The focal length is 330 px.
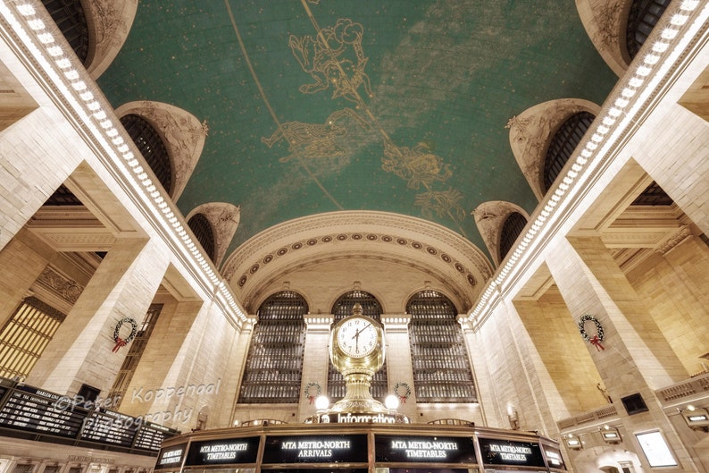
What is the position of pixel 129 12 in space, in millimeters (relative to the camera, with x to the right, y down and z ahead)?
(-5434, -5424, 8102)

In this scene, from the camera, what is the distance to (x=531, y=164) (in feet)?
37.4

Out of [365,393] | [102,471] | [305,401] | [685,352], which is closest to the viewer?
[365,393]

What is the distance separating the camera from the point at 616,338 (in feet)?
25.8

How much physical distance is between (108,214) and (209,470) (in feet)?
30.9

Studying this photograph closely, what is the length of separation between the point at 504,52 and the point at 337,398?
14.2m

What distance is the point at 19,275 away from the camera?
10.9 meters

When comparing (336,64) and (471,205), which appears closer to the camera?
(336,64)

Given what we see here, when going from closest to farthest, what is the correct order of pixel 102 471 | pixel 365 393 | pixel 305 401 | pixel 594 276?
pixel 365 393 < pixel 102 471 < pixel 594 276 < pixel 305 401

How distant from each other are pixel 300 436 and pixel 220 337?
13487 millimetres

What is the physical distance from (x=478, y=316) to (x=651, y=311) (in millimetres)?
6316

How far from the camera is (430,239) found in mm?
17250

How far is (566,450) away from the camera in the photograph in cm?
956

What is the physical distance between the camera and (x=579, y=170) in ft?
29.5

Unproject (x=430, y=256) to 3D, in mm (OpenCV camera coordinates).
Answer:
(4133, 1064, 18125)

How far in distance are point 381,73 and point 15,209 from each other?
987 cm

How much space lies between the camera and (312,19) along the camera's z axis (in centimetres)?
972

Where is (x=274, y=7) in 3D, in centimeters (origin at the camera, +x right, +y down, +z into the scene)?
(-224, -640, 938)

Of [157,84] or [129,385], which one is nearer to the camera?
[157,84]

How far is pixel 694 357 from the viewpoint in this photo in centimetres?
1033

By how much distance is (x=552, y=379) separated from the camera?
36.5ft

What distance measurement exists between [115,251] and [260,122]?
20.2 feet

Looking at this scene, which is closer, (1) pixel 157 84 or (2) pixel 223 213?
(1) pixel 157 84
